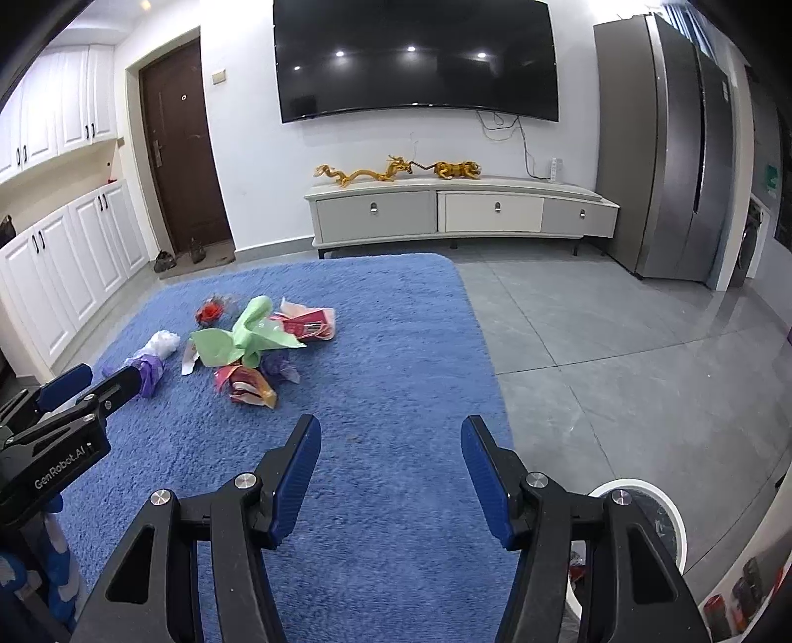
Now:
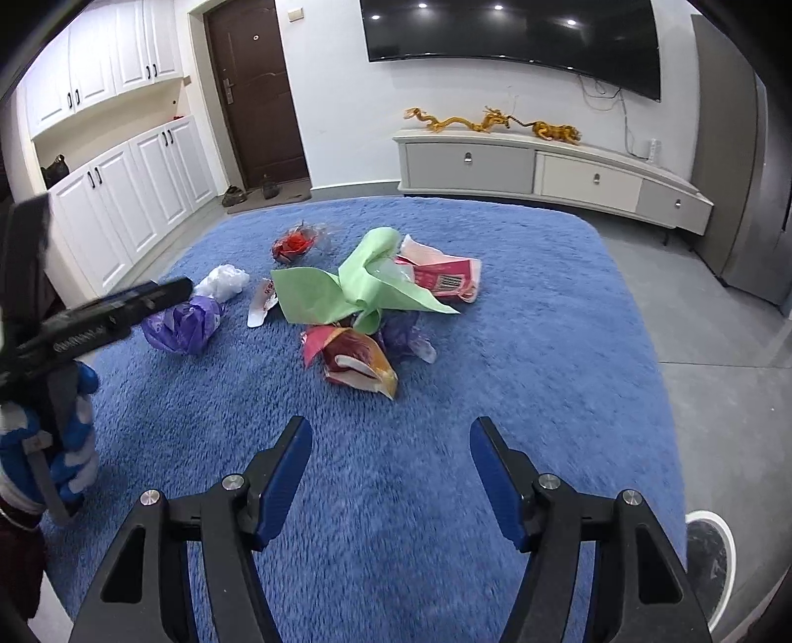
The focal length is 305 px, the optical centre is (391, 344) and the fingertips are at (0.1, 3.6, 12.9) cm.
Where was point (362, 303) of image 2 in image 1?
[242, 348]
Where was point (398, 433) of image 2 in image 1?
[276, 429]
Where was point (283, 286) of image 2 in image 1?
[199, 343]
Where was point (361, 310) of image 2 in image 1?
[245, 353]
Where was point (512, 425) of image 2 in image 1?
[350, 415]
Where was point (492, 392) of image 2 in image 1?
[338, 396]
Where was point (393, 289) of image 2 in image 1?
[262, 338]
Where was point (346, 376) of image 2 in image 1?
[243, 397]
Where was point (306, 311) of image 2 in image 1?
[215, 357]
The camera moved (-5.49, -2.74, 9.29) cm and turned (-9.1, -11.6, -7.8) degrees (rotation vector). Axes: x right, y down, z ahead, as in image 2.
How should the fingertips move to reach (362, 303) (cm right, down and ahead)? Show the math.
Same point in image 1: (242, 348)
Lens distortion: too large to triangulate
Estimated depth ≈ 15.2 cm
Right of the camera = (x - centre x) · depth / focal length = (362 - 391) · 15.2 / 305 = -1.4 cm
Down from the camera = (y - centre y) · depth / focal length = (303 - 344) · 15.2 / 305 = -2.0 cm
Offset = (right, down, depth) - fingertips = (-1.4, -2.0, 15.2) - (0.1, 3.6, 12.9) = (-1.5, -5.6, 2.3) cm
Would the fingertips close on that exact spot? no
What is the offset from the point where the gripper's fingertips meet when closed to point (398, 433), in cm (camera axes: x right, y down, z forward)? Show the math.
Same point in image 1: (276, 429)
Lens distortion: small
With the camera's turn undone = (276, 429) rotated by (9.1, 11.6, 7.8) degrees = (338, 365)
Shift in y = 365 - 433 = -68 px
Pixels from centre = 365 - 344 = 21 px
Depth = (focal length · move down - pixels from centre · move ahead) / shift = (305 · (-2.74) - 21 · 9.29) / (-68) = (-835.7 - 195.09) / (-68) = -1030.79 / (-68) = 15.2 cm
Right of the camera = (x - centre x) · depth / focal length = (398 - 391) · 15.2 / 305 = 0.3 cm
Down from the camera = (y - centre y) · depth / focal length = (433 - 344) · 15.2 / 305 = 4.4 cm
Offset = (right, down, depth) - fingertips = (0.3, 4.4, 15.2) - (0.1, 3.6, 12.9) = (0.2, 0.8, 2.3) cm
Would the fingertips close on that exact spot? no
